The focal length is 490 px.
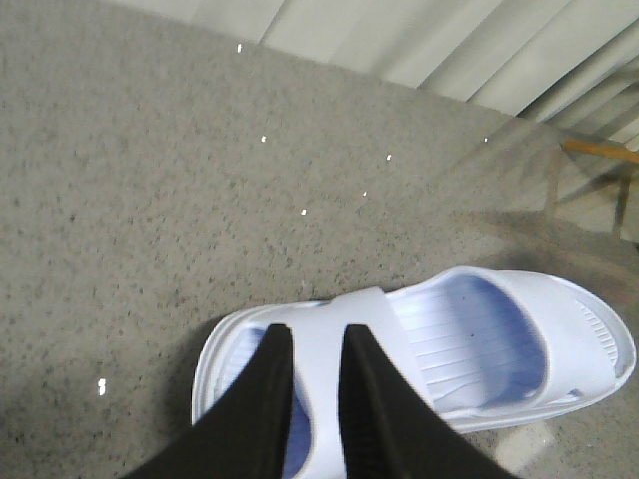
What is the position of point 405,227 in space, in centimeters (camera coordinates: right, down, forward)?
(7.9, -1.1, 45.2)

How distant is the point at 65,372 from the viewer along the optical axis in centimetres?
22.4

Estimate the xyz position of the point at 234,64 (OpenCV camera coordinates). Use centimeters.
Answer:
(-7.3, -14.9, 41.7)

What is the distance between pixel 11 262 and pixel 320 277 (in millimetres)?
187

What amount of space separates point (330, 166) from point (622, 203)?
2.501 ft

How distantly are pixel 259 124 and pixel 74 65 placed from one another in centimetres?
13.7

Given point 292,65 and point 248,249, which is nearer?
point 248,249

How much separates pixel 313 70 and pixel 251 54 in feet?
0.25

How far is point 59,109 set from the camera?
0.955 feet

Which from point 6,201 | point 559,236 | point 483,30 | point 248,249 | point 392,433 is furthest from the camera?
point 559,236

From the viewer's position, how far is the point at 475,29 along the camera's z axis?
0.58 m

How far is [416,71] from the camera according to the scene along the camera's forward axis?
1.958ft

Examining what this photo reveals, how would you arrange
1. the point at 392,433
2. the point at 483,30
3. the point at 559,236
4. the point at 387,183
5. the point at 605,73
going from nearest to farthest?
the point at 392,433 → the point at 387,183 → the point at 483,30 → the point at 559,236 → the point at 605,73

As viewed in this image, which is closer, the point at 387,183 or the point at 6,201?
the point at 6,201

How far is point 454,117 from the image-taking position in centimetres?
65.8

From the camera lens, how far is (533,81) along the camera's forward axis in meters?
0.75

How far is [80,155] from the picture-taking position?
28.4 cm

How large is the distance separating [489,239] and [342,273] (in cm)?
24.1

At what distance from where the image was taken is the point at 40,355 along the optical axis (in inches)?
8.71

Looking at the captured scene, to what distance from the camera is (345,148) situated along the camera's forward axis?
0.46 meters

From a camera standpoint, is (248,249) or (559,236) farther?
(559,236)

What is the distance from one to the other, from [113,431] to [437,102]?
0.56 meters

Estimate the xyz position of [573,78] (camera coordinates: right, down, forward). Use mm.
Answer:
(411, -261, 794)
